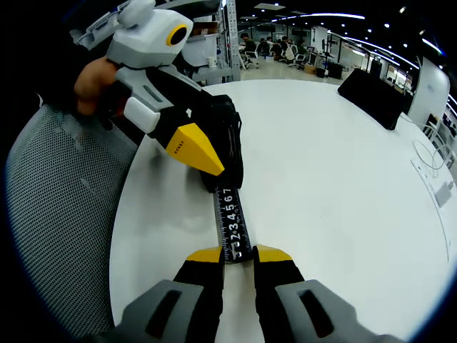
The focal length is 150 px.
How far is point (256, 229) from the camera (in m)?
0.135
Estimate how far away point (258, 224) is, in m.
0.138
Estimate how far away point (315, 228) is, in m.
0.128
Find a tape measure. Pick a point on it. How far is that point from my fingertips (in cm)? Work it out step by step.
Where the fingertips would meet: pixel (239, 245), depth ≈ 12.5 cm
Tape measure: pixel (233, 237), depth ≈ 12.0 cm
Ahead = object depth − fingertip depth = 12.0 − 12.5 = -0.5 cm
Right of the fingertips ≈ -0.5 cm
Down from the fingertips ≈ -1.0 cm
Distance = √(ahead² + right² + down²) = √((-0.5)² + (-0.5)² + (-1.0)²) = 1.2 cm
